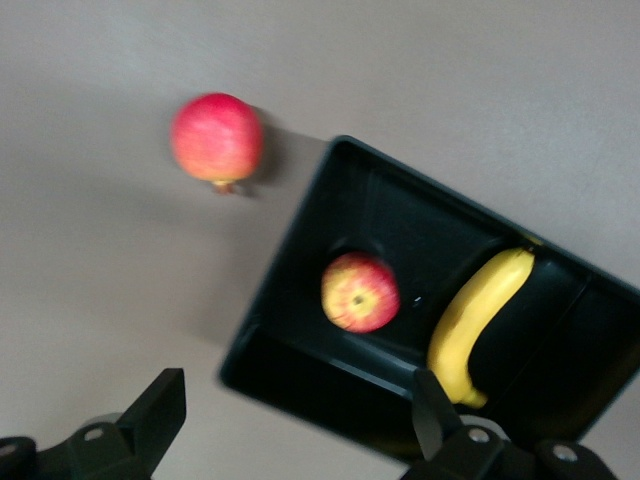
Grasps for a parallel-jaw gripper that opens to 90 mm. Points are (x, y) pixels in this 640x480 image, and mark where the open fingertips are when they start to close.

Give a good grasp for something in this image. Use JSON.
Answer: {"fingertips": [[313, 293], [405, 283]]}

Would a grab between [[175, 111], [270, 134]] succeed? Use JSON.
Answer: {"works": true}

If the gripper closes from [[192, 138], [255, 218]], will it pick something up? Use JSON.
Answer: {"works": false, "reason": "finger_hits_object"}

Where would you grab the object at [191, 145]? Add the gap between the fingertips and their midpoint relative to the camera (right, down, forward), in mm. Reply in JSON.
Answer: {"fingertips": [[209, 187], [222, 86]], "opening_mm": 89, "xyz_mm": [-95, -93, 341]}

